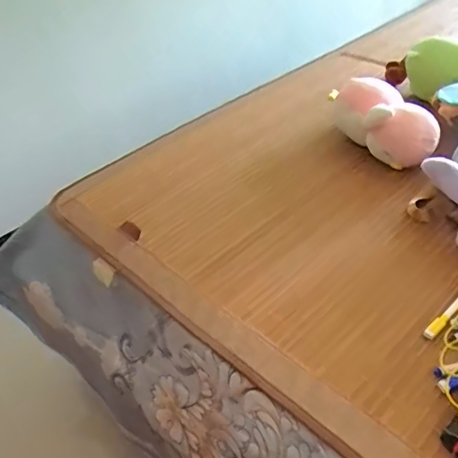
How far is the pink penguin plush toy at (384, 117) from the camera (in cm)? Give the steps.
Opposite edges: (334, 89), (430, 155)
True span ≈ 21.7 cm
Apparent span = sqrt((430 - 334)^2 + (155 - 89)^2) = 116 px
Focal length ≈ 470 px
Distance = focal length * true span / apparent span = 470 * 21.7 / 116 = 87.9 cm
